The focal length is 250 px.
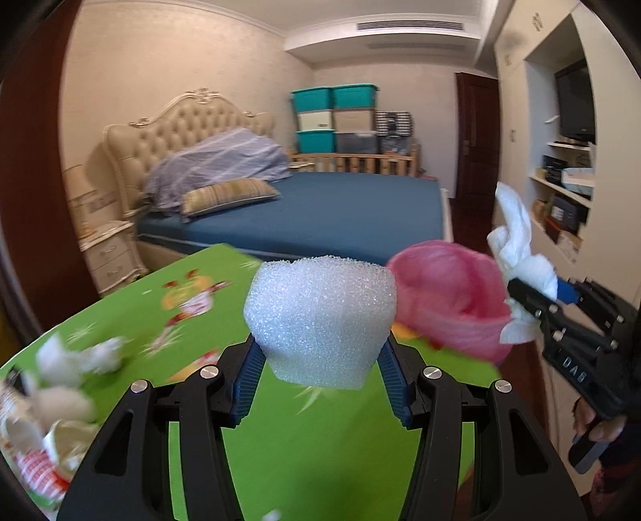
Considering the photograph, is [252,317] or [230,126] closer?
[252,317]

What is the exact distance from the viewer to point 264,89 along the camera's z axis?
2.565m

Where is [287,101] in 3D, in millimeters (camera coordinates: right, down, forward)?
(-513, -2359, 3000)

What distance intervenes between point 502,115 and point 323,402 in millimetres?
3018

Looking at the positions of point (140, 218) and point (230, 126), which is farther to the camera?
point (230, 126)

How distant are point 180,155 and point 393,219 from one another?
145.9 centimetres

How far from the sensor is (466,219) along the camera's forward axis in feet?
9.493

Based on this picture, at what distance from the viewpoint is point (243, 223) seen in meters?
1.067

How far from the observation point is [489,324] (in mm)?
240

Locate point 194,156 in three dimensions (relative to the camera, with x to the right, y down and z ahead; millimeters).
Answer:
(-910, -775, 1470)

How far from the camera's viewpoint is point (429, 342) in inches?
10.51

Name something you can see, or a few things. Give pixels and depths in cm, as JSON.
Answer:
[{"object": "green table", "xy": [313, 460], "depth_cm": 15.6}, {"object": "white foam chunk", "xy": [320, 320], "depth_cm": 8.3}]

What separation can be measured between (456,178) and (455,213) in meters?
0.650

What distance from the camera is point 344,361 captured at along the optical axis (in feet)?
0.329

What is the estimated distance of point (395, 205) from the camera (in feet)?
4.039

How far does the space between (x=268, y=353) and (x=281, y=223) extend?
97.7cm

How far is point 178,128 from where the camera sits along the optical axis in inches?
64.23

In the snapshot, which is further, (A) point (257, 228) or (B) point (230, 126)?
(B) point (230, 126)
